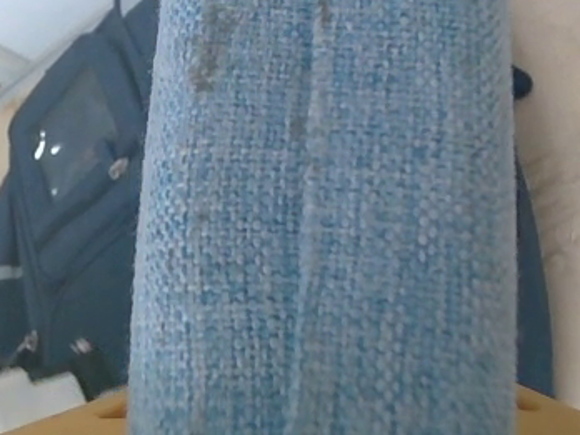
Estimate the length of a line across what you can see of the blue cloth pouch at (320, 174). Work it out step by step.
Actual size ≈ 3.1 cm
Edge pixels: (144, 173), (514, 177)
Size in pixels = √((514 - 144)² + (177 - 173)²) = 370 px
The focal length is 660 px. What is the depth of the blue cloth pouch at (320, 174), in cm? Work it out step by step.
Depth = focal length × actual size / size in pixels = 660 × 3.1 / 370 = 5.5 cm
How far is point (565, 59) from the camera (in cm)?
33.1
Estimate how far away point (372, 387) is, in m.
0.049
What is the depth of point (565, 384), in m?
0.280
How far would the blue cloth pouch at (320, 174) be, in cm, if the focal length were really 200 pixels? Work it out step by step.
Depth = focal length × actual size / size in pixels = 200 × 3.1 / 370 = 1.7 cm
